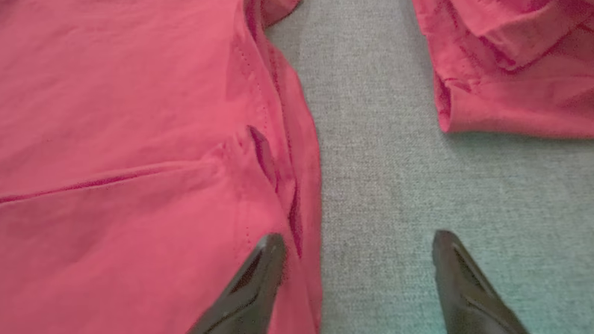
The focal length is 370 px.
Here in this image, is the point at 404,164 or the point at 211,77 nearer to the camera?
the point at 404,164

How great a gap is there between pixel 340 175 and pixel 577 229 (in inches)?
3.37

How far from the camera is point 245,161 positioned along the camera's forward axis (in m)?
0.127

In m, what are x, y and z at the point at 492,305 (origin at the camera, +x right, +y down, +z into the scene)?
(0.042, 0.029, 0.071)

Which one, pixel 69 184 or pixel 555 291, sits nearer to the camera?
pixel 555 291

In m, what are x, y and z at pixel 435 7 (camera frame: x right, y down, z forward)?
(0.062, -0.072, 0.167)

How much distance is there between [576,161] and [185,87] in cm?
16.6

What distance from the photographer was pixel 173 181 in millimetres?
136

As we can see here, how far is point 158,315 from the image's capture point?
108mm

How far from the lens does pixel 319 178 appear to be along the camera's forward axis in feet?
0.448

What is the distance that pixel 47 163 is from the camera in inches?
6.29

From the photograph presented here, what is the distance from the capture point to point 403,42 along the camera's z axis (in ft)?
0.608

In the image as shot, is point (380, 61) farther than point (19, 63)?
No

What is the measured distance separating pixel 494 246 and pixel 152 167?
0.123 metres

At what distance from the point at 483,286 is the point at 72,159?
0.156 meters

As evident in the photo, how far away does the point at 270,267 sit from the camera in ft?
0.297

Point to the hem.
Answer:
(561,123)

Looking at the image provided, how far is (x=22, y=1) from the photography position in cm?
22.9
